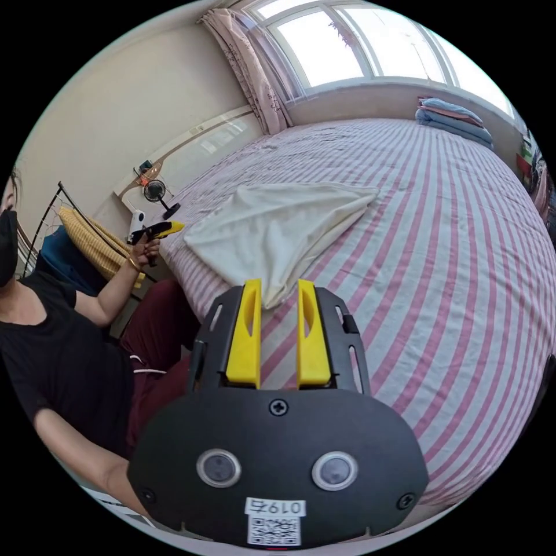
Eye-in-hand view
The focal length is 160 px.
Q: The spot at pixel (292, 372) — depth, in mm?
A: 214
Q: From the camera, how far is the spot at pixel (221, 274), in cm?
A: 39.2
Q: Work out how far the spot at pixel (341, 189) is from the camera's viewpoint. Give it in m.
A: 0.411
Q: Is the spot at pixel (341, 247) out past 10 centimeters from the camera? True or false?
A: True
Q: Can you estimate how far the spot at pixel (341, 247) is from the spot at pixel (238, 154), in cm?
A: 214.8
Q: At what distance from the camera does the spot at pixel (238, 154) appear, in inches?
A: 64.9
